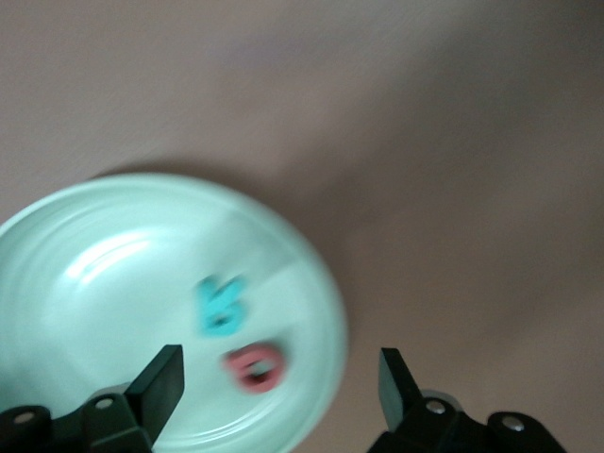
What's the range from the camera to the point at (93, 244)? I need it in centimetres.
About 19.7 centimetres from the camera.
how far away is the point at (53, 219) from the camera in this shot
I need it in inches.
Depth: 7.1 inches.
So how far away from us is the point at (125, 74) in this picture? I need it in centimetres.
Depth: 17.8 centimetres.
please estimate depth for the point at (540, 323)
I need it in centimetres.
It's 25.2 centimetres away.
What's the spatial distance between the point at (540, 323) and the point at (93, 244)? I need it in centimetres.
approx 28.9 centimetres
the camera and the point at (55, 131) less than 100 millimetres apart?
no
